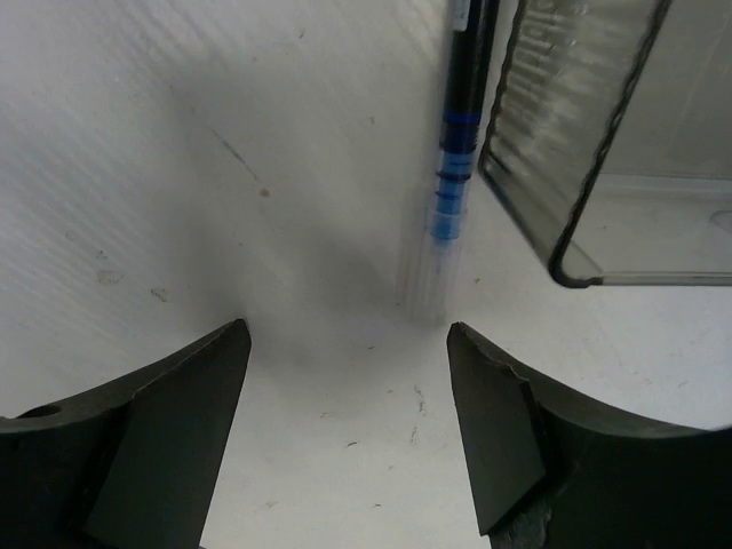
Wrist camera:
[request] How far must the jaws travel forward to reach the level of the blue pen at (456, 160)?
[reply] 1.7 cm
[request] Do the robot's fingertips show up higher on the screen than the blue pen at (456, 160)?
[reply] no
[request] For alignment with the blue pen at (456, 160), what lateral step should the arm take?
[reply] right by 3.0 cm
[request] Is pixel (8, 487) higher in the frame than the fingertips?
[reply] no
